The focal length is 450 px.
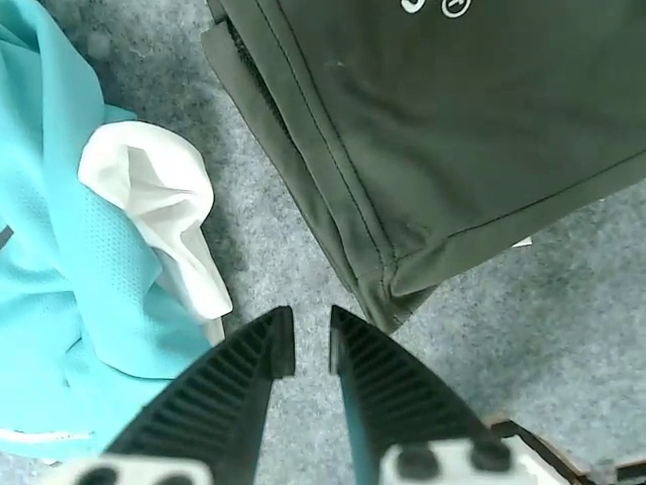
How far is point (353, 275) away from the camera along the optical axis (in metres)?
0.221

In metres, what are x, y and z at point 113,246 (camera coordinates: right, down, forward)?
(-0.066, 0.001, 0.146)

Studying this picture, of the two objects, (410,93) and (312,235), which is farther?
(312,235)

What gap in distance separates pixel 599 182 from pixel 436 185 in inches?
2.83

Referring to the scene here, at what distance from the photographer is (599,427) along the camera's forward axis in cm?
25.1

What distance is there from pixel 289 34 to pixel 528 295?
16.3 cm

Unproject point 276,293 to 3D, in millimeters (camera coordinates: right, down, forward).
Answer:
(-22, 24, 224)

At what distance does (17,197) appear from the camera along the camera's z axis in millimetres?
149

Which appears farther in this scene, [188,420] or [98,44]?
[98,44]

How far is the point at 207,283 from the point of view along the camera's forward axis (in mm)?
188

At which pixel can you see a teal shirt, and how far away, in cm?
(71, 263), 14.6 cm

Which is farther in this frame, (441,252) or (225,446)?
(441,252)

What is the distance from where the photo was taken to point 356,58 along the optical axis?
0.188m

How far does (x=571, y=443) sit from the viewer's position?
0.835 feet

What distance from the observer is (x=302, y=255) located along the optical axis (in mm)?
217

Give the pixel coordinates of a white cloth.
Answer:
(162, 202)

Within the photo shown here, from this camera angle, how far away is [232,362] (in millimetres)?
105

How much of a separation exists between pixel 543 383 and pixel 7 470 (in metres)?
0.306

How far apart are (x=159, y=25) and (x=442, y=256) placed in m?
0.158
